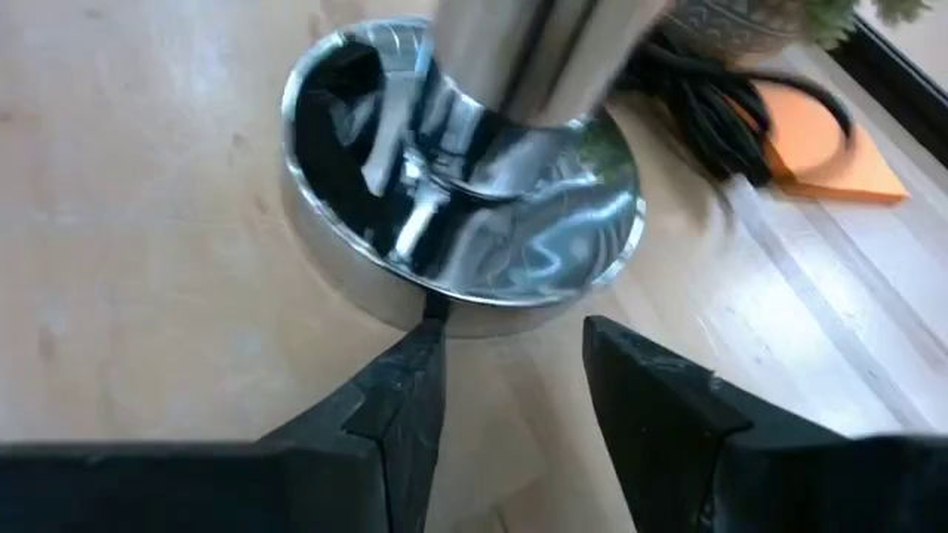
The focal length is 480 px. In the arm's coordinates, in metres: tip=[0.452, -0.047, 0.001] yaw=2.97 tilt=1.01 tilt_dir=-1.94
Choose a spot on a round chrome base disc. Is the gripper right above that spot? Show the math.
Round chrome base disc: pixel (514, 256)
Spot straight below the gripper: (507, 360)
Offset right in the picture ≈ -0.004 m
Offset up in the picture ≈ 0.018 m
Picture right, in the arm's axes = (cos(yaw), sin(yaw)) = (cos(2.97), sin(2.97)) = (-0.985, 0.171)
Picture up, in the arm's axes = (-sin(yaw), cos(yaw)) = (-0.171, -0.985)
Move = offset right · picture right + offset up · picture up = -0.004 · (-0.985, 0.171) + 0.018 · (-0.171, -0.985) = (0.001, -0.018) m
New position = tip + move = (0.452, -0.047) + (0.001, -0.018) = (0.453, -0.065) m
Length of the move = √(0.001² + (-0.018)²) = 0.018 m
Lined up (within 0.02 m)? 0.018 < 0.02, so yes
